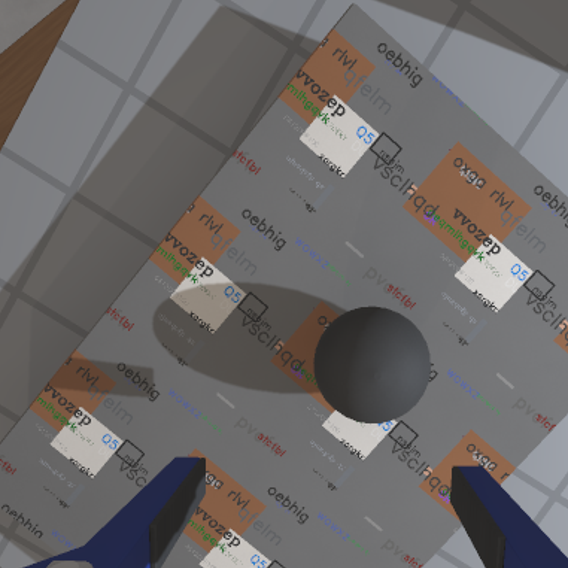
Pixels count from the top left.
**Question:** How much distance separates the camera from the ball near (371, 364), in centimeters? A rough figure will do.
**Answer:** ~12 cm

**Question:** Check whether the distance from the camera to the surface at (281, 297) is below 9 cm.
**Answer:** No

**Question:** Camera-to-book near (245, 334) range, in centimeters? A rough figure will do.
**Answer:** ~16 cm

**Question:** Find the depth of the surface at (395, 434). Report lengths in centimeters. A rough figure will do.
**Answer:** ~15 cm

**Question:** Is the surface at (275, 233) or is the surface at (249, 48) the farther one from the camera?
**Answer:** The surface at (249, 48)

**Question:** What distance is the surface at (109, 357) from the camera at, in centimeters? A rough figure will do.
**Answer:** ~17 cm

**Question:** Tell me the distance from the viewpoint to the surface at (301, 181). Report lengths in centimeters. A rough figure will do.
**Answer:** ~16 cm

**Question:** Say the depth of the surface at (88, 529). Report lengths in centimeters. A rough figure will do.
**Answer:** ~17 cm

